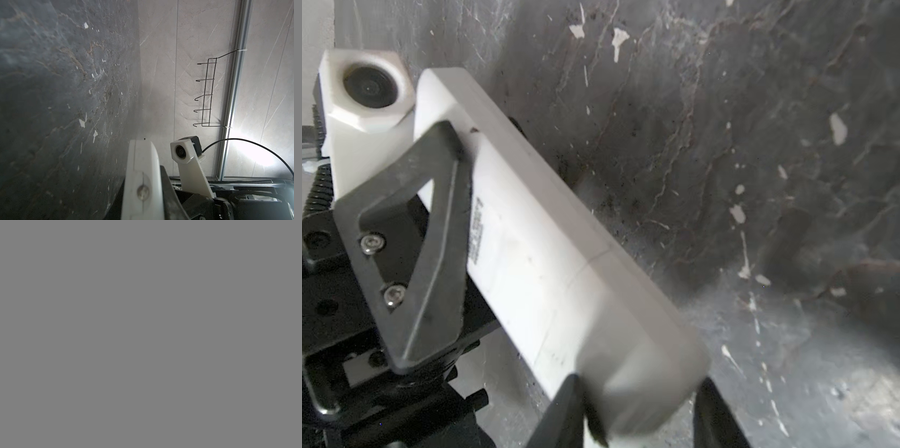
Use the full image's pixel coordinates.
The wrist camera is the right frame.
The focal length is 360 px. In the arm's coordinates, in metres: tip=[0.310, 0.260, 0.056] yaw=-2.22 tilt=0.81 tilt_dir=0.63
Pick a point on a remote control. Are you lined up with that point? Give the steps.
Remote control: pixel (548, 264)
Spot straight below the gripper: (726, 318)
Offset right in the image ~ -0.021 m
Offset up in the image ~ 0.031 m
Image right, in the arm's axes = (cos(yaw), sin(yaw)) = (cos(-2.22), sin(-2.22)) = (-0.605, -0.797)
Image up, in the arm's axes = (-sin(yaw), cos(yaw)) = (0.797, -0.605)
Move = offset right * image right + offset up * image up = -0.021 * (-0.605, -0.797) + 0.031 * (0.797, -0.605) = (0.037, -0.002) m
Goal = tip + move = (0.310, 0.260) + (0.037, -0.002) = (0.347, 0.258) m
Distance to move = sqrt(0.037**2 + (-0.002)**2) = 0.037 m
Lined up (within 0.02 m)? 0.037 >= 0.02, so no
